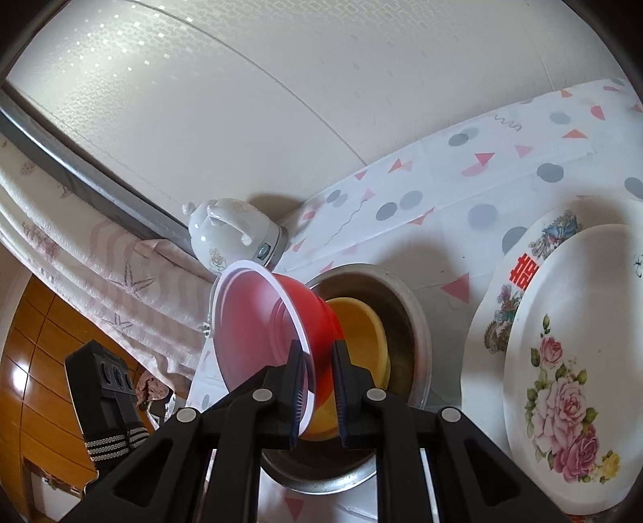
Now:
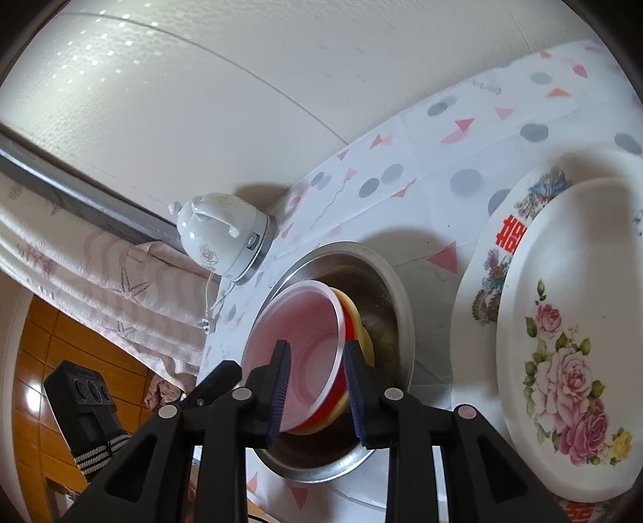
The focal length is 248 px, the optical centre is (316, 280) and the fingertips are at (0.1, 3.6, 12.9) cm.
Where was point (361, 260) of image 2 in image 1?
[382, 283]
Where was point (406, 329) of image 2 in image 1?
[423, 353]
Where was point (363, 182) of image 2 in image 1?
[381, 205]
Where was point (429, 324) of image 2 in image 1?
[440, 348]
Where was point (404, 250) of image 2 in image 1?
[419, 276]
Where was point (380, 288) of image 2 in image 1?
[398, 312]
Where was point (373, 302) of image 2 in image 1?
[388, 325]
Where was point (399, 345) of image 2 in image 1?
[415, 367]
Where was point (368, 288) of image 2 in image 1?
[385, 310]
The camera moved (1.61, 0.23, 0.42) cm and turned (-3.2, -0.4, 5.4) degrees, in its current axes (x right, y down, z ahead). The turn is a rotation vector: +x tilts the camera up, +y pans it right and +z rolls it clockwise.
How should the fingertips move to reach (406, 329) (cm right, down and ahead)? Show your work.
In image 1: (423, 353)
Lens distortion: too large to triangulate
Estimated depth ≈ 11.4 cm
Right of the camera ≈ 4.4 cm
Down from the camera ≈ 2.4 cm
Offset = (right, down, depth) - fingertips = (4.4, 2.4, 11.4) - (0.1, 3.6, 12.9) = (4.3, -1.2, -1.5) cm
Would closing now pinch that exact spot? maybe
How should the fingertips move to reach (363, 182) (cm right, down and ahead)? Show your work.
In image 1: (381, 205)
Lens distortion: small
Corrected for the turn = (381, 205) rotated by (3.2, 0.4, -5.4) degrees = (376, 183)
Shift in x = 376 - 363 = 13 px
Pixels from centre = 376 - 316 = 60 px
Depth = (focal length * move right - pixels from centre * move ahead) / shift = (248 * 1.61 - 60 * 0.42) / 13 = (399.28 - 25.2) / 13 = 374.08 / 13 = 28.8 cm
Right of the camera ≈ 5.9 cm
Down from the camera ≈ -12.2 cm
Offset = (right, down, depth) - fingertips = (5.9, -12.2, 28.8) - (0.1, 3.6, 12.9) = (5.8, -15.8, 15.9) cm
Would closing now pinch that exact spot? no
